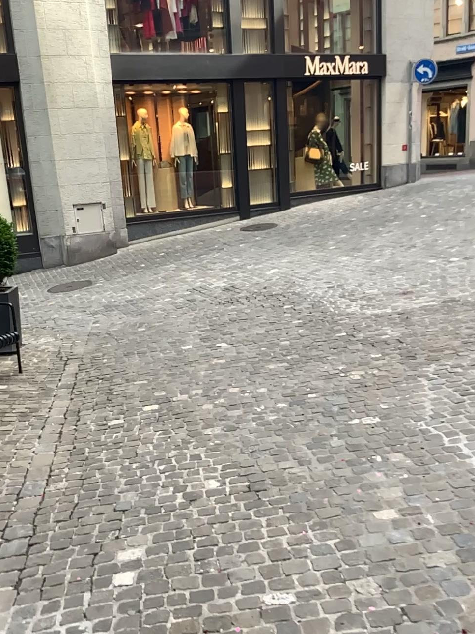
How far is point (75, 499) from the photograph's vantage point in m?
3.80

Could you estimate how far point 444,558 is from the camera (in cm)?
282

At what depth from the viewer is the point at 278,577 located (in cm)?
284

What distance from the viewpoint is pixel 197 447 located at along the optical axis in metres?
4.33

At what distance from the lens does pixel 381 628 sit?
245cm

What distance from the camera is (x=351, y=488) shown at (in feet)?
11.6

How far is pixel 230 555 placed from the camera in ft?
10.0

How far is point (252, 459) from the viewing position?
13.3 ft

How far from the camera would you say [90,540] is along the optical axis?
3.34 m
